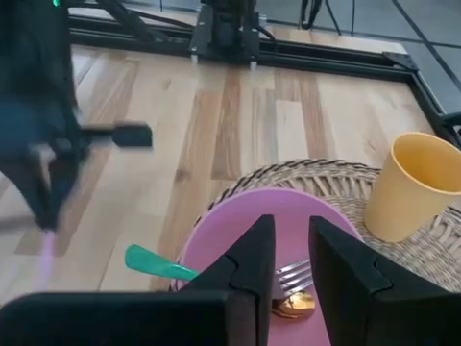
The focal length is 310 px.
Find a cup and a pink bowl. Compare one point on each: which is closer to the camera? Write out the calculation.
Cup: at (429, 176), depth ≈ 32.1 cm
Pink bowl: at (291, 205), depth ≈ 28.5 cm
Comparison: 28.5 < 32.1
Answer: pink bowl
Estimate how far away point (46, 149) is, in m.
0.25
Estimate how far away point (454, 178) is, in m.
0.30
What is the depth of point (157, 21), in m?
0.60
